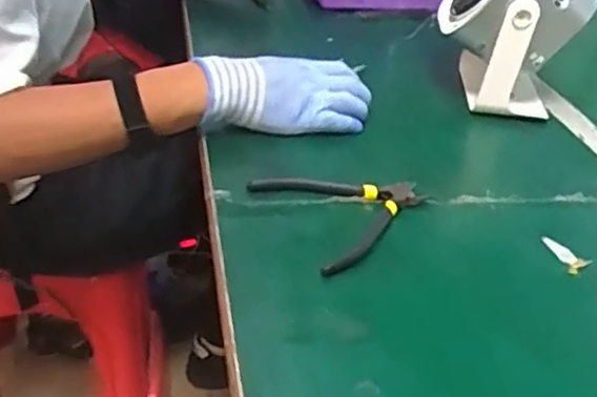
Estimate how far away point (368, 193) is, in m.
0.55
